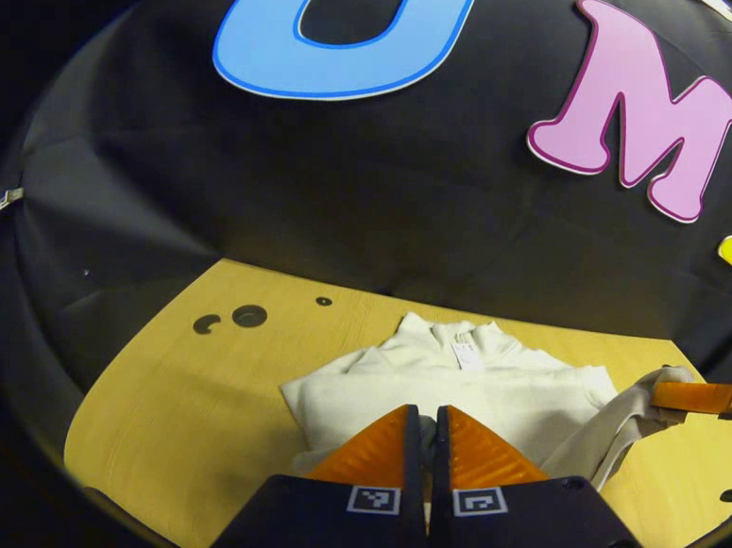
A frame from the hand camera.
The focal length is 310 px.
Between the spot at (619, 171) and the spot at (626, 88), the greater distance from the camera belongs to the spot at (619, 171).
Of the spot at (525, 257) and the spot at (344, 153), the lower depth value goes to the spot at (344, 153).
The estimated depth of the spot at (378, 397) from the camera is twenty-nine centimetres.
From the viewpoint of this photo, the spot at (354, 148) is thirty-two centimetres away.
